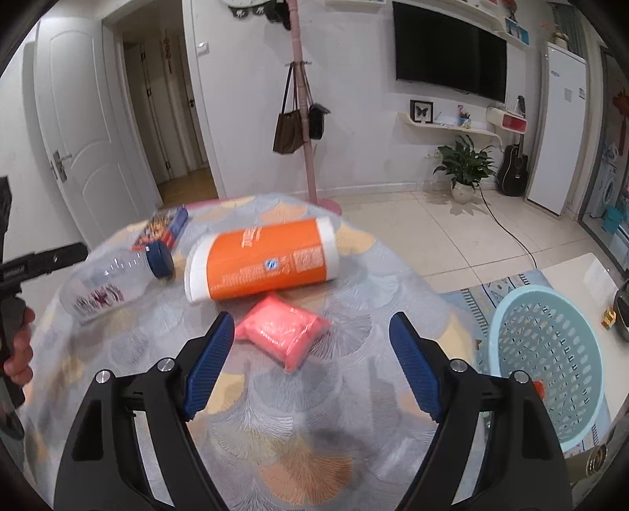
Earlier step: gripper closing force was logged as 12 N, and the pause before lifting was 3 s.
Work out how far the orange cup near (263, 259) is from the camera's viewpoint. Tell me briefly.
Answer: Maybe 0.17 m.
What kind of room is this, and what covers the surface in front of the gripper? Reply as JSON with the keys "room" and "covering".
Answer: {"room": "living room", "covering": "patterned tablecloth"}
Nearer to camera: the pink packet near (283, 330), or the pink coat stand near (302, 117)? Tell me briefly.
Answer: That would be the pink packet.
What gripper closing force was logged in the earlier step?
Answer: 12 N
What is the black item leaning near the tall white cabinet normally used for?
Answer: Playing music
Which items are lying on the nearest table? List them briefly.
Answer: Clear bottle, orange container, pink packet, colourful pack
When you look at this picture and think about how far things are from the camera, which would you say is nearer, the potted plant near (464, 165) or the point at (124, 368)? Tell me briefly.
Answer: Pretty sure it's the point at (124, 368).
